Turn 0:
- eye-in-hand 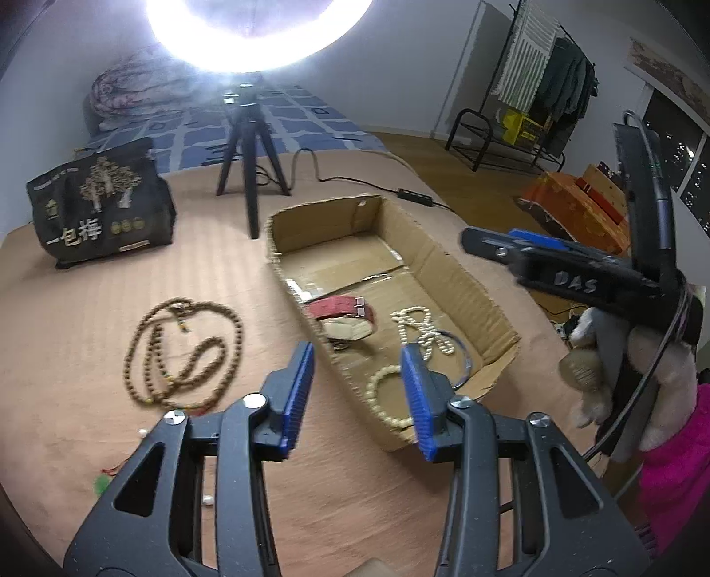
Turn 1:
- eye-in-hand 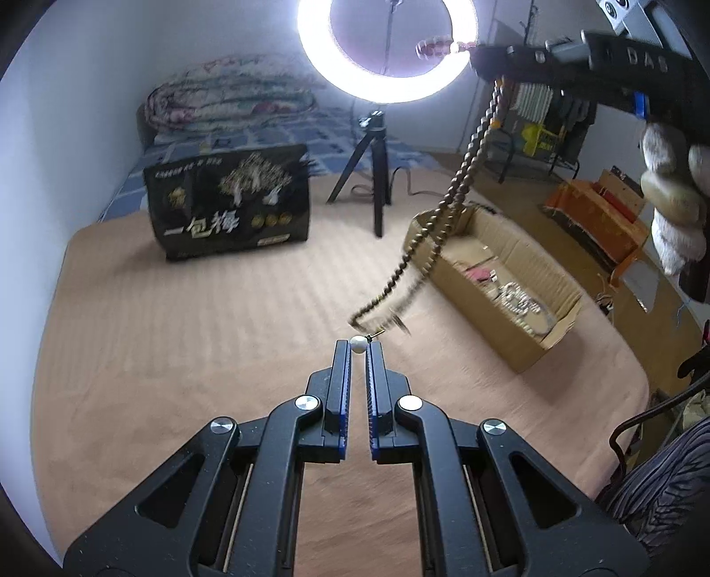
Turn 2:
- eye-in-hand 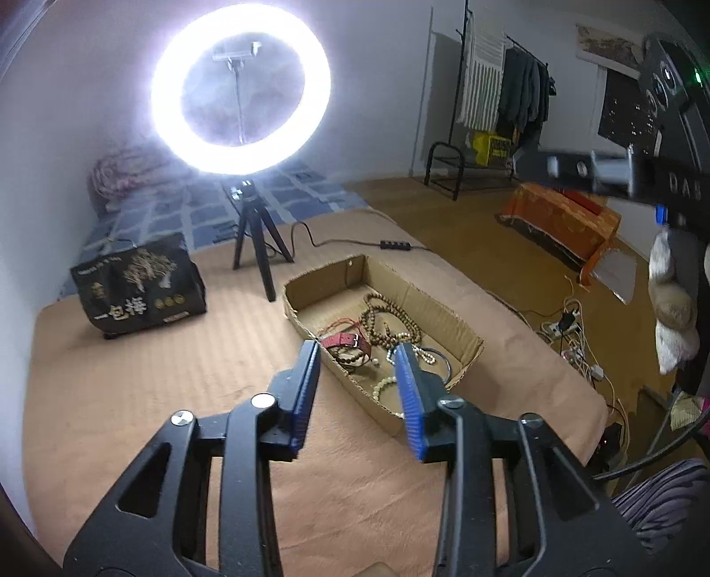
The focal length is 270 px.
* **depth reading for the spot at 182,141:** 1.0 ft
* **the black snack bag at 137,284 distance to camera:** 1.1 ft
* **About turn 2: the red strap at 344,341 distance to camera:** 1.1 ft
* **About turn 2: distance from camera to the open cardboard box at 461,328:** 1.2 ft
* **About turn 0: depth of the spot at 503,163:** 6.3 ft
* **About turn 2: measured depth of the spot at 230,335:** 1.3 ft
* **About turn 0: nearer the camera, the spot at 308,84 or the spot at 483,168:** The spot at 308,84
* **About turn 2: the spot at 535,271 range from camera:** 3.8 ft
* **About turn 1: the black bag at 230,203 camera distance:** 1.1 ft
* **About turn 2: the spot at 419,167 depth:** 7.1 ft
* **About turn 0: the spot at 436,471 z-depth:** 0.6 ft
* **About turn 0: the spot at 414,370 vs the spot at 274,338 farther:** The spot at 274,338
